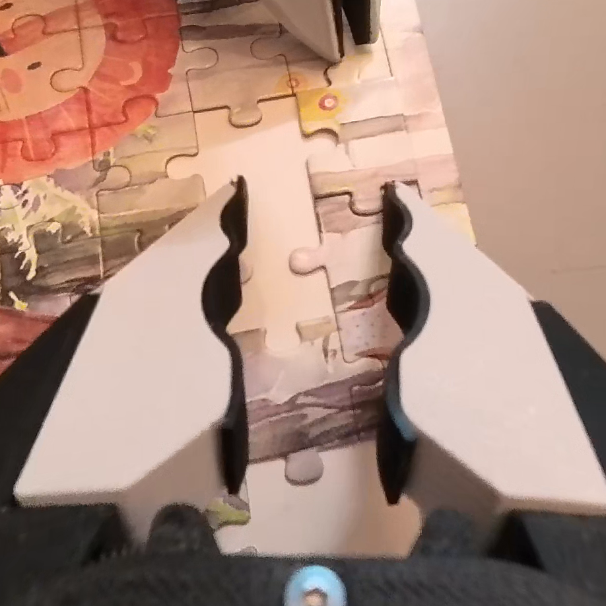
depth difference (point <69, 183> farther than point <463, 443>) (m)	0.085
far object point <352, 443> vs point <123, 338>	point <352, 443>
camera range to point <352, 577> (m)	0.055
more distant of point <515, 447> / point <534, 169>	point <534, 169>
